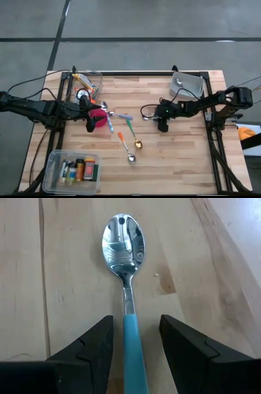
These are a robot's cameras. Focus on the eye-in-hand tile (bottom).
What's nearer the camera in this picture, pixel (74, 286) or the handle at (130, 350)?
Should be the handle at (130, 350).
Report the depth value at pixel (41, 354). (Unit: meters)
It's 0.103m away.
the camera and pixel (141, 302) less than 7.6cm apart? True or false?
False
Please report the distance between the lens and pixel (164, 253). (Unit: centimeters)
12.6cm.
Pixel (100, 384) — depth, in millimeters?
The camera is 72mm from pixel (100, 384).
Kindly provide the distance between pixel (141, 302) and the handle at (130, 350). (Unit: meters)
I'd say 0.032m.
